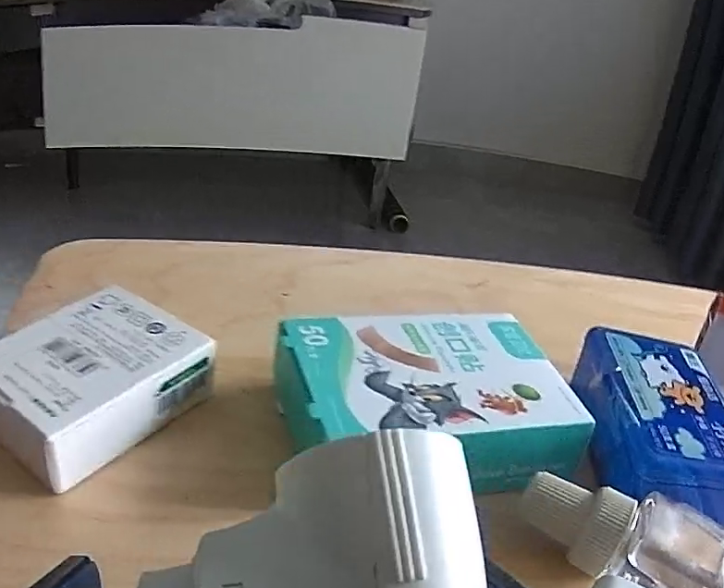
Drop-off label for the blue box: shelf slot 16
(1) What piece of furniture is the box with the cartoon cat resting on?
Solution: a wooden table
(2) Where along the depth axis is point [581, 196], counting from the camera (inches)?
Solution: 66.4 inches
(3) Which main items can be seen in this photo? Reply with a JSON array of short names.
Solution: ["white box with barcode", "teal and white box with cartoon cat", "blue box", "clear bottle with white cap", "wooden table", "white-fronted desk", "dark curtain"]
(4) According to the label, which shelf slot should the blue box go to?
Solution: slot 16
(5) Camera-to-teal plaster box near [432, 392] range (inches)?
Solution: 9.3 inches
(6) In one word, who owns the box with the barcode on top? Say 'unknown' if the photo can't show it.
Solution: unknown
